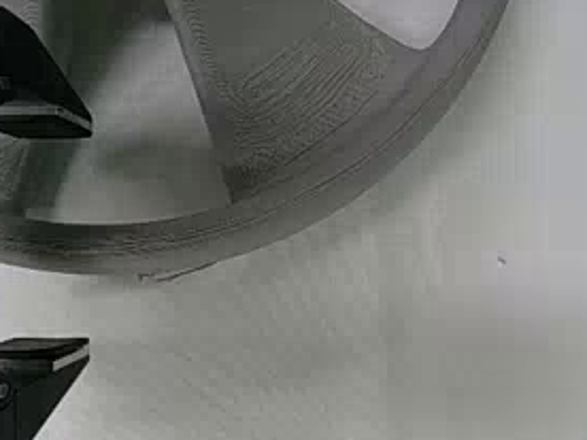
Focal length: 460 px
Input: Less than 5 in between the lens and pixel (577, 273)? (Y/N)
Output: N
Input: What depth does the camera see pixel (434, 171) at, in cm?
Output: 19.6 cm
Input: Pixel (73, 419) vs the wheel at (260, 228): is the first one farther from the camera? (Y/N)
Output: Y
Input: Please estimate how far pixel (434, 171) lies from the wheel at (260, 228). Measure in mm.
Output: 89 mm
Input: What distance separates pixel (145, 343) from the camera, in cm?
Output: 18.7 cm
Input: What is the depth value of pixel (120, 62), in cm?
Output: 19.0 cm
